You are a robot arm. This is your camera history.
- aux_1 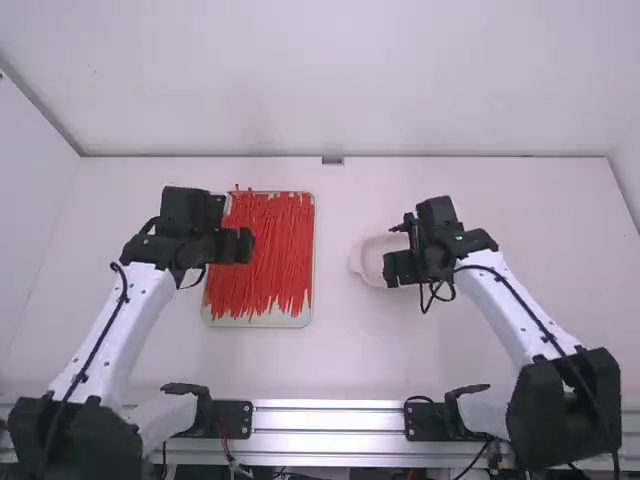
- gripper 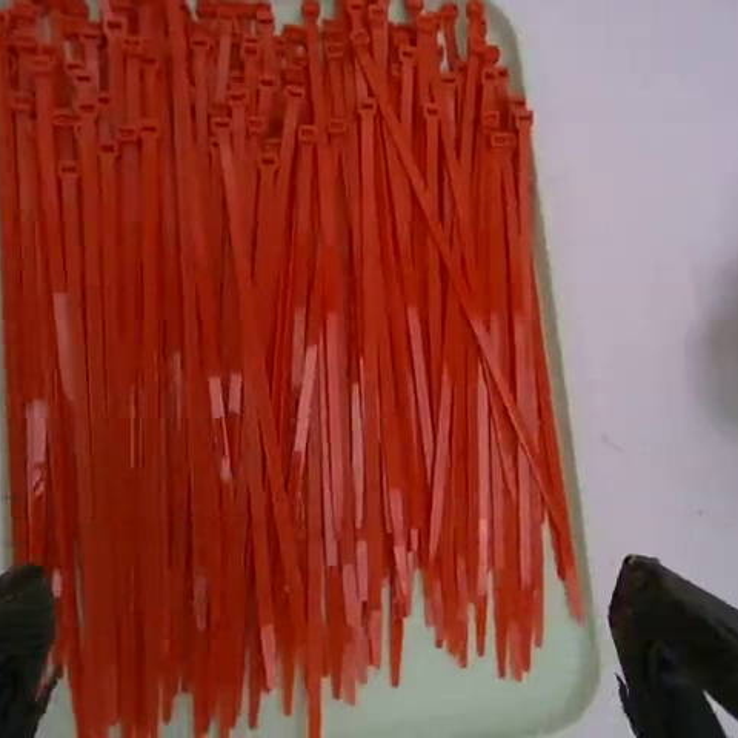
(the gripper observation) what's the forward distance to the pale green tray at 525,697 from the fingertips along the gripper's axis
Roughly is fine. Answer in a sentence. The forward distance from the fingertips along the approach axis to the pale green tray at 525,697 is 119mm.
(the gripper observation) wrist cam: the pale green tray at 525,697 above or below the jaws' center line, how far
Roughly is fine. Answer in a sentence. In the wrist view, the vertical jog that puts the tool tip in line with the pale green tray at 525,697 is 193mm down.
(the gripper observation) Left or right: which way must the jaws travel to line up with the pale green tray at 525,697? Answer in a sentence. With respect to the fingers, the pale green tray at 525,697 is located on the right.
